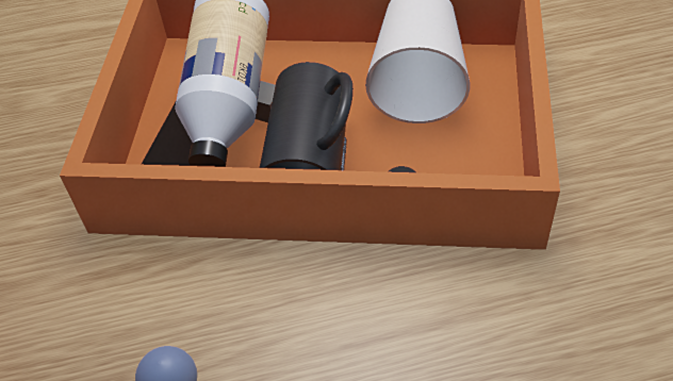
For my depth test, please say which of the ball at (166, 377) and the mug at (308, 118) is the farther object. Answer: The mug lies farther out.
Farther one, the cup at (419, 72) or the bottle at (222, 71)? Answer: The cup lies farther out.
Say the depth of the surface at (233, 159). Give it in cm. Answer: 73.7 centimetres, roughly.
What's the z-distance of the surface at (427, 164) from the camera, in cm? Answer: About 72.0 centimetres.
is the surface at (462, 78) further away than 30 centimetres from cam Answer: Yes
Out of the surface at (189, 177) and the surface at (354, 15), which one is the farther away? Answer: the surface at (354, 15)
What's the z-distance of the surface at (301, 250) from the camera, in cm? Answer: I'd say 67.2 centimetres.
